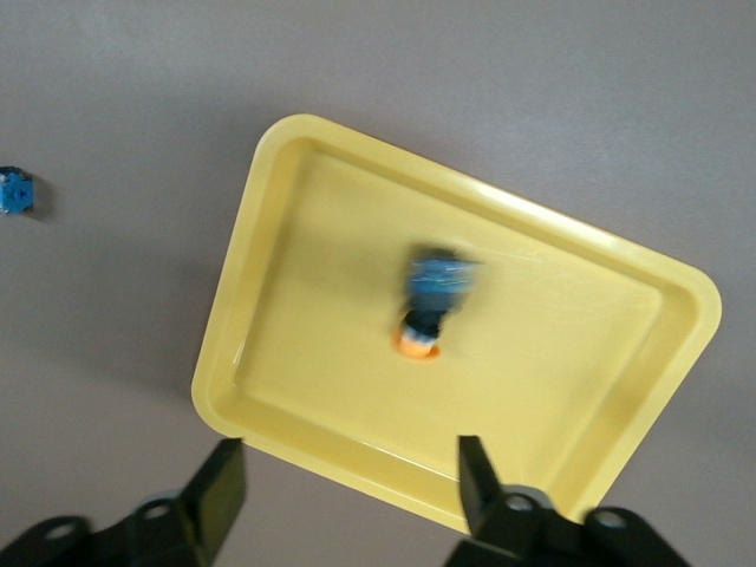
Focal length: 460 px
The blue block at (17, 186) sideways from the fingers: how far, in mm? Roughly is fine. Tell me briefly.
Approximately 271 millimeters left.

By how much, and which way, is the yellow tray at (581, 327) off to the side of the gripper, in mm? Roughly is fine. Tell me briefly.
About 163 millimeters right, I think.

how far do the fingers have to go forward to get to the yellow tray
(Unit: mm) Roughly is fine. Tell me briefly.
177 millimeters forward.

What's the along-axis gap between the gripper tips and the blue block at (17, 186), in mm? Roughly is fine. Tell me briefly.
206 millimeters more.

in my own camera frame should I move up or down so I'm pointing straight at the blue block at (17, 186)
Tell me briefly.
Move up in the image.

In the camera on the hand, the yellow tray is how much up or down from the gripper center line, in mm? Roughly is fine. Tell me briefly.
7 millimeters up.

